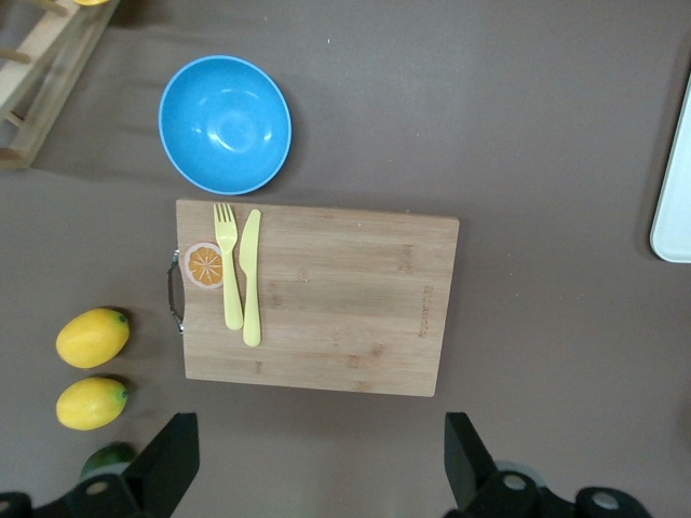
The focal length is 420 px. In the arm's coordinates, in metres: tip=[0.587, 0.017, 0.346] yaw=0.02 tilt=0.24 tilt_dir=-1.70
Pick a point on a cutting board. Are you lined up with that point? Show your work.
Cutting board: at (319, 299)
Spot straight below the gripper: (349, 224)
Gap right in the picture ≈ -0.040 m
Gap up in the picture ≈ -0.092 m
Picture right, in the arm's axes = (cos(yaw), sin(yaw)) = (cos(0.02), sin(0.02)) = (1.000, 0.020)
Picture up, in the arm's axes = (-sin(yaw), cos(yaw)) = (-0.020, 1.000)
Move = gap right × picture right + gap up × picture up = -0.040 × (1.000, 0.020) + (-0.092) × (-0.020, 1.000) = (-0.038, -0.093) m
Target = tip + move = (0.587, 0.017) + (-0.038, -0.093) = (0.549, -0.076) m
Length of the move = √((-0.038)² + (-0.093)²) = 0.100 m
Lined up (within 0.02 m)? 0.100 ≥ 0.02, so no
